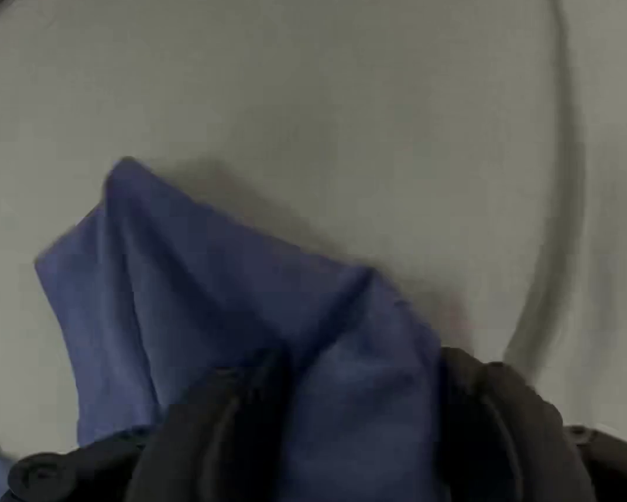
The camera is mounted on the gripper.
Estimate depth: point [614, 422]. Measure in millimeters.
68
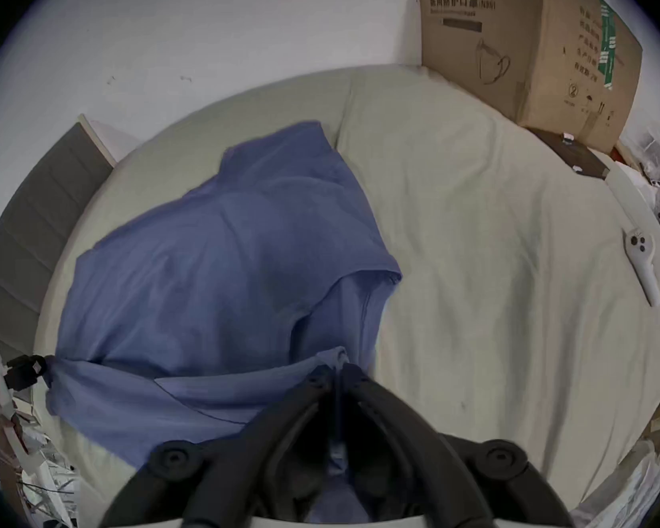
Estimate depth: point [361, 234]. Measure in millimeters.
189
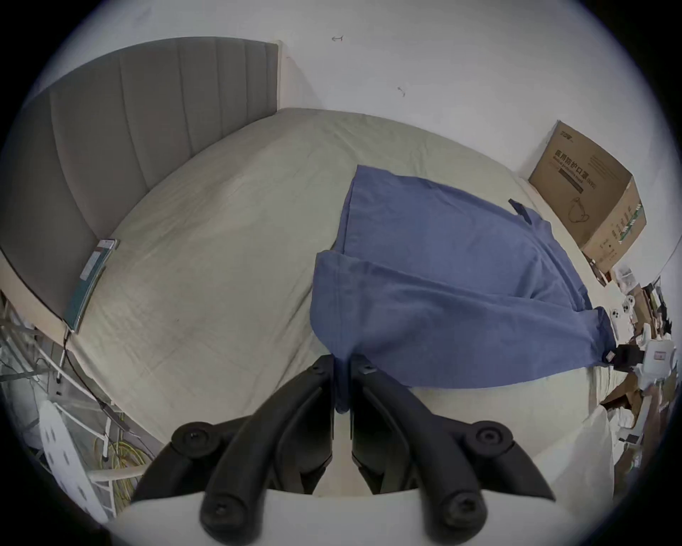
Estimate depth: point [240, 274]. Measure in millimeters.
193
